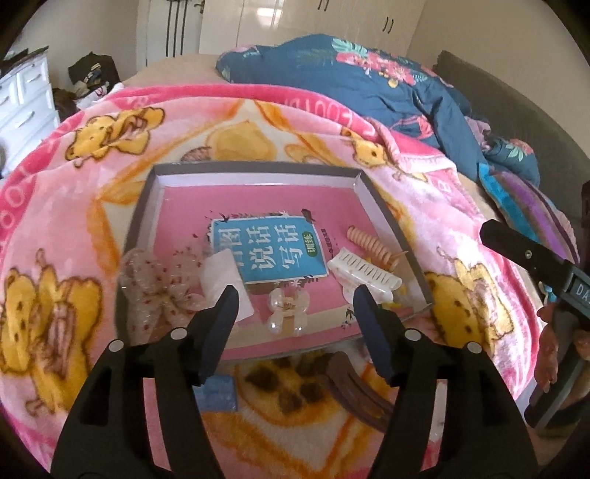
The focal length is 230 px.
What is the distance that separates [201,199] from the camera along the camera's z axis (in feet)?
0.888

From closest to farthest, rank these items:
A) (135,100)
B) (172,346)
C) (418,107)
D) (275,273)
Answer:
(172,346) → (275,273) → (135,100) → (418,107)

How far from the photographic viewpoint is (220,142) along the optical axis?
0.359 m

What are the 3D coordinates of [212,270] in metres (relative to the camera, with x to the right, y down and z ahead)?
(-0.077, 0.033, 0.201)

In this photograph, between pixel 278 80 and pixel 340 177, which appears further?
pixel 278 80

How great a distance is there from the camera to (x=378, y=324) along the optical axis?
0.081 m

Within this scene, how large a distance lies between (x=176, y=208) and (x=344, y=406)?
28.3 cm

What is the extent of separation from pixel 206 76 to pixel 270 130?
0.588 meters

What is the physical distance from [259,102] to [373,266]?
0.409m

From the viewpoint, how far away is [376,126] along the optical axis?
457 mm

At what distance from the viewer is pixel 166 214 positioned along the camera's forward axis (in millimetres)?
244

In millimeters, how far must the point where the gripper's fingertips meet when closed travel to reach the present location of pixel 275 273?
104

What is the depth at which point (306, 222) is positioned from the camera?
0.284 meters

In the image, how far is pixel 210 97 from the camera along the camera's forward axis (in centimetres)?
41.2

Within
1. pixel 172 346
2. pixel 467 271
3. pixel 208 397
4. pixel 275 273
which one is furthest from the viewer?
pixel 467 271

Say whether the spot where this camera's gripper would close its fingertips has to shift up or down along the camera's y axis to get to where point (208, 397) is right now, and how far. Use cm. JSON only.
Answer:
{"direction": "down", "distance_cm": 8.3}

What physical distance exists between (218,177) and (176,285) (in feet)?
0.538

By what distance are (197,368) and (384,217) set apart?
0.290m

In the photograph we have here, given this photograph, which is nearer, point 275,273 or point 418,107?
point 275,273

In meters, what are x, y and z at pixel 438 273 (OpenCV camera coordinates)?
(0.214, 0.057, 0.286)

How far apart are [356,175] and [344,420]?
32.9cm

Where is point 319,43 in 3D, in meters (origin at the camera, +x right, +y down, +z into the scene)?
(0.071, -0.552, 0.477)

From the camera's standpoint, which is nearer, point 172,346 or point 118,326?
point 172,346

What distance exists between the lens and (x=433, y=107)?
0.493m

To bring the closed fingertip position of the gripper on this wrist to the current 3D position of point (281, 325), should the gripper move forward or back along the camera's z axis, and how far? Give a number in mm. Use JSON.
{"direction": "forward", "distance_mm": 49}

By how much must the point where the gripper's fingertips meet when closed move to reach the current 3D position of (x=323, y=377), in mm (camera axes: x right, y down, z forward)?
(25, 91, 41)

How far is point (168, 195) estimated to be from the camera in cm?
26.2
